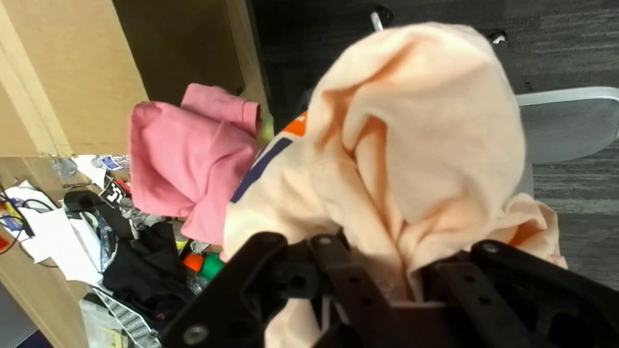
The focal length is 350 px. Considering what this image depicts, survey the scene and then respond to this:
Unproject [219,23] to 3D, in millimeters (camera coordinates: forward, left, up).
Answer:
(590, 152, 253)

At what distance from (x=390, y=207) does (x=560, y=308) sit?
0.056 m

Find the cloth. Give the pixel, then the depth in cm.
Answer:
(425, 126), 11.9 cm

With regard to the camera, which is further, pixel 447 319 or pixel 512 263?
pixel 512 263

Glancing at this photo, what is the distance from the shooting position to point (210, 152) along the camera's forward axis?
275 mm

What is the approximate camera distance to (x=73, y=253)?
106.2 centimetres

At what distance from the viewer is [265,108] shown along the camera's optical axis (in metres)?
0.701

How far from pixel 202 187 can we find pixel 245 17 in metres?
0.438

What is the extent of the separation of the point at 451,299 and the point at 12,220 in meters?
1.403

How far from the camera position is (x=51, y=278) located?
4.154 feet

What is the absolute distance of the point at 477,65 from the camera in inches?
4.56

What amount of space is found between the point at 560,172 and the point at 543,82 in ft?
1.231

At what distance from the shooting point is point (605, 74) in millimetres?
1161

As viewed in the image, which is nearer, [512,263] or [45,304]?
[512,263]

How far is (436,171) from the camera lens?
0.399 ft

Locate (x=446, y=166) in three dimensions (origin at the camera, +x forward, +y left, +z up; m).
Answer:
(0.121, -0.046, 0.003)

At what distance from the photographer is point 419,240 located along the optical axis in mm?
124

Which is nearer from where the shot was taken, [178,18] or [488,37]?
[178,18]
